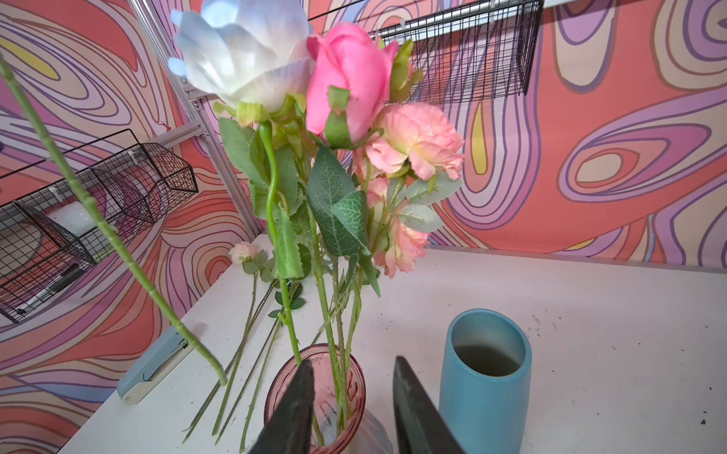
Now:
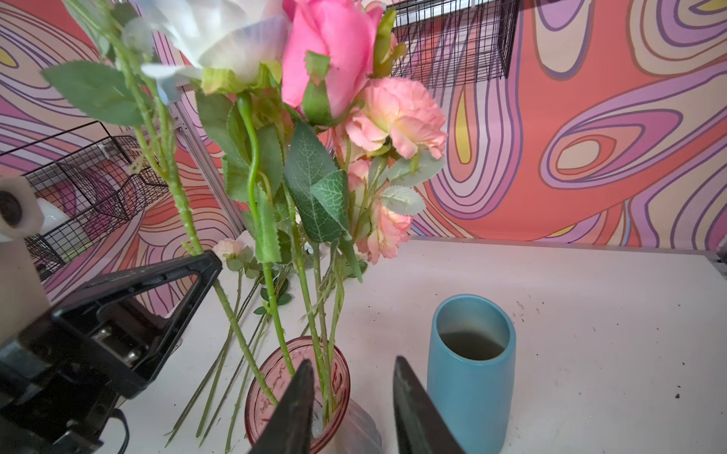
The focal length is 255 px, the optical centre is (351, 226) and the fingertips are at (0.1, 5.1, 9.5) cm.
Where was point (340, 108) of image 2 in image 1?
[360, 133]
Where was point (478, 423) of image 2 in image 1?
[491, 439]
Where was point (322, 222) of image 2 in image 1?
[342, 237]
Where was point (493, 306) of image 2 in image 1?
[509, 321]
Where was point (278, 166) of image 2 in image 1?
[293, 184]
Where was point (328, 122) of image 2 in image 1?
[348, 146]
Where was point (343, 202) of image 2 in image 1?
[362, 220]
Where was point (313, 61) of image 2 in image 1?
[334, 95]
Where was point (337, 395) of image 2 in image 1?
[352, 403]
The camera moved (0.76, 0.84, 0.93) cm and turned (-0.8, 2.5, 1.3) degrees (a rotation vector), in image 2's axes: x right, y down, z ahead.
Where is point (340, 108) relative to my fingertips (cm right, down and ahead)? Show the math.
Same point in image 1: (360, 133)
Lens distortion: small
Corrected for the turn = (360, 133) rotated by (0.8, -2.5, -1.3) degrees = (347, 129)
Parallax in y = 129 - 108 = 21 px
Pixels from centre = 129 - 226 = -97 px
Depth = (focal length * move down - pixels from centre * move ahead) / parallax = (255 * 0.84 - (-97) * 0.93) / 21 = (214.2 - (-90.21)) / 21 = 304.41 / 21 = 14.5 cm
Right of the camera ≈ -0.6 cm
Down from the camera ≈ -6.3 cm
Offset = (right, down, depth) - fingertips = (-0.6, -6.3, 14.5) - (0.1, 5.1, 9.5) = (-0.7, -11.4, 5.0) cm
Would the fingertips close on that exact spot? no
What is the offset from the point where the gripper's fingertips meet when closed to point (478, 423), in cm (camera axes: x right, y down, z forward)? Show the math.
Same point in image 1: (491, 439)
Lens distortion: small
Corrected for the turn = (491, 439) rotated by (0.8, -2.5, -1.3) degrees = (480, 425)
Parallax in x = 480 - 478 = 2 px, too small to triangulate
Estimated depth ≈ 26.4 cm
Right of the camera ≈ 13.3 cm
Down from the camera ≈ 19.1 cm
Offset = (right, down, depth) - fingertips = (13.3, 19.1, 26.4) - (0.1, 5.1, 9.5) = (13.2, 14.0, 16.9) cm
Would the fingertips close on that exact spot? no
